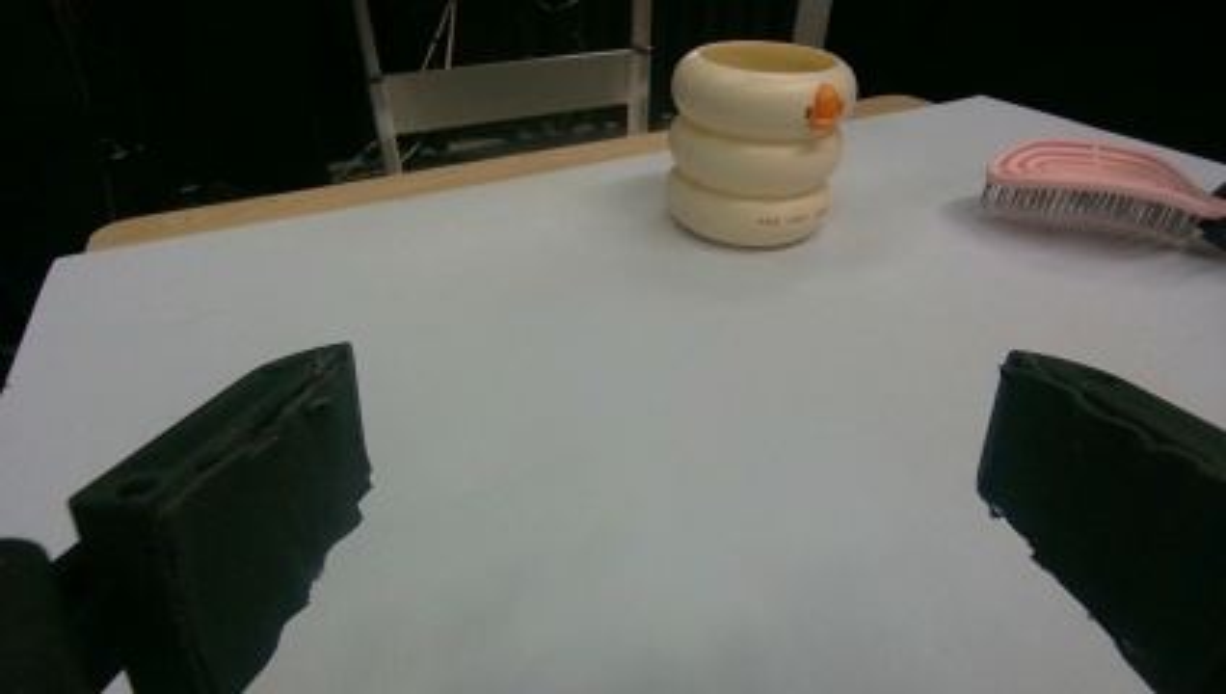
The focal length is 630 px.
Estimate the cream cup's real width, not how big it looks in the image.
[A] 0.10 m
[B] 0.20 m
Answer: [A] 0.10 m
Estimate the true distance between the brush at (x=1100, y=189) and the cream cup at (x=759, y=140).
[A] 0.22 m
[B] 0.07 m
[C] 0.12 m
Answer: [A] 0.22 m
